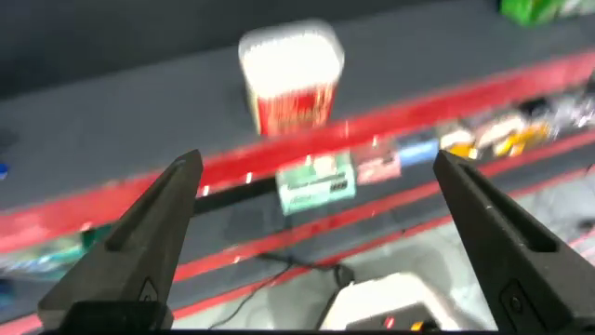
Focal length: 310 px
How far from the camera would you say point x=309, y=308 is in inches? Leave out the unit.

42.7

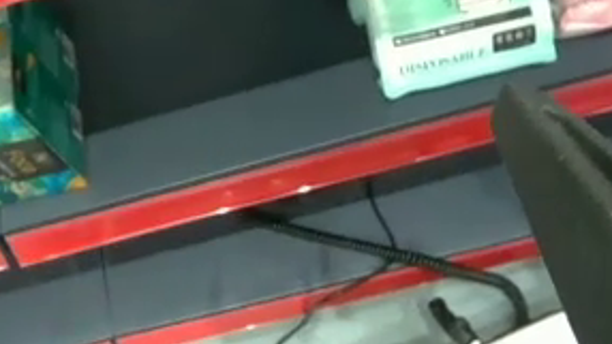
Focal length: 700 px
How far from the camera would you say point x=1, y=276 is in inches? Leave out the unit.

42.4

